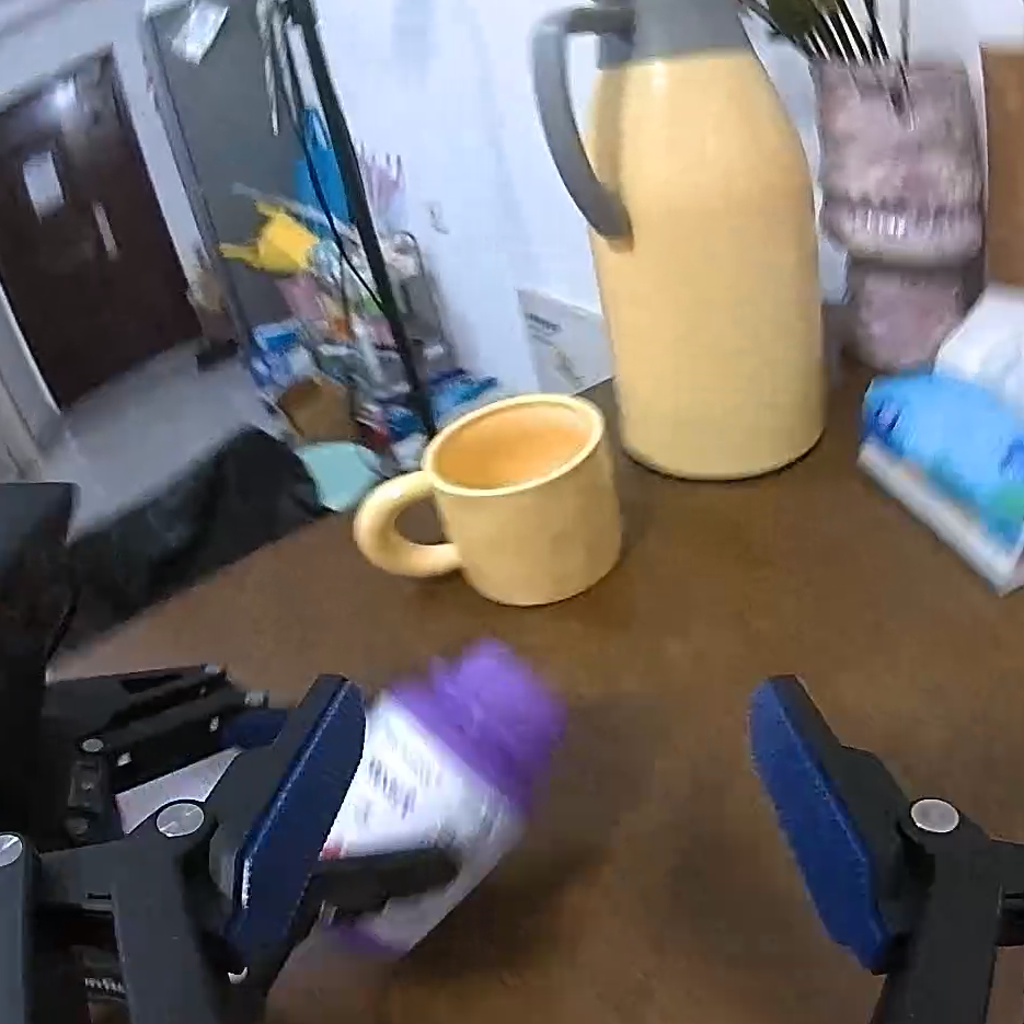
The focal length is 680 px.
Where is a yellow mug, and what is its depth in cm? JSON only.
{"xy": [525, 504], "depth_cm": 31.3}
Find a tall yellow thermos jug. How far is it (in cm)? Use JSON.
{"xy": [709, 244], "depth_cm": 32.4}
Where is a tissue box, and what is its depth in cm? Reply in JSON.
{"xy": [993, 462], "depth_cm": 28.2}
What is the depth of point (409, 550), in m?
0.367
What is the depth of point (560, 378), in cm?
130.0
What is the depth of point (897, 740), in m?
0.239
